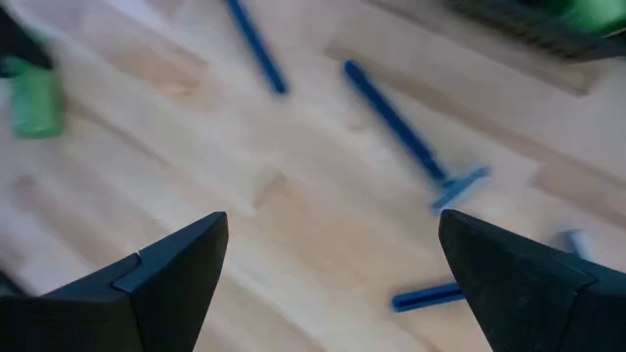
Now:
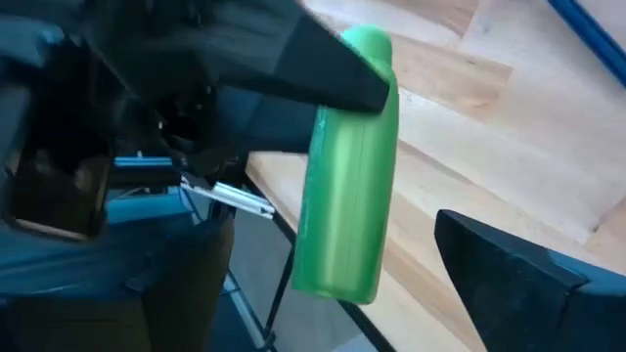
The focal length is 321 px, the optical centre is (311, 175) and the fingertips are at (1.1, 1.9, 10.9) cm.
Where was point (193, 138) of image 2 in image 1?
out of view
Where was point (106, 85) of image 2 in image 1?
out of view
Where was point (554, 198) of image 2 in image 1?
[232, 180]
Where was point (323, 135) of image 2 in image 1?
out of view
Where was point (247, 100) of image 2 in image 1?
out of view
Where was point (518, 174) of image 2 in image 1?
[208, 158]
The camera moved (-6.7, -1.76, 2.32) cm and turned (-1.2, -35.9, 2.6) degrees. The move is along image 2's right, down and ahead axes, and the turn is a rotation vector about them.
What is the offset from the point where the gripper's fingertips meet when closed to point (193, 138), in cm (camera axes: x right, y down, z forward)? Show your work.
Match in image 1: out of view, so can't triangulate
Estimated depth ~ 13.7 cm
Right of the camera = (x - centre x) * depth / focal length = (193 - 311) * 13.7 / 321 = -5.0 cm
Down from the camera = (y - centre y) * depth / focal length = (138 - 175) * 13.7 / 321 = -1.6 cm
From the fingertips = (right, down, depth) - fingertips = (-5.0, -1.6, 13.7) - (1.1, 1.9, 10.9) = (-6.1, -3.5, 2.8) cm
Between the fingers? no
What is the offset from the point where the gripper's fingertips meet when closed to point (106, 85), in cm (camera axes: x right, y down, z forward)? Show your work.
Match in image 1: out of view, so can't triangulate
Estimated depth ~ 11.6 cm
Right of the camera = (x - centre x) * depth / focal length = (106 - 311) * 11.6 / 321 = -7.4 cm
Down from the camera = (y - centre y) * depth / focal length = (85 - 175) * 11.6 / 321 = -3.3 cm
From the fingertips = (right, down, depth) - fingertips = (-7.4, -3.3, 11.6) - (1.1, 1.9, 10.9) = (-8.5, -5.2, 0.7) cm
Between the fingers? no
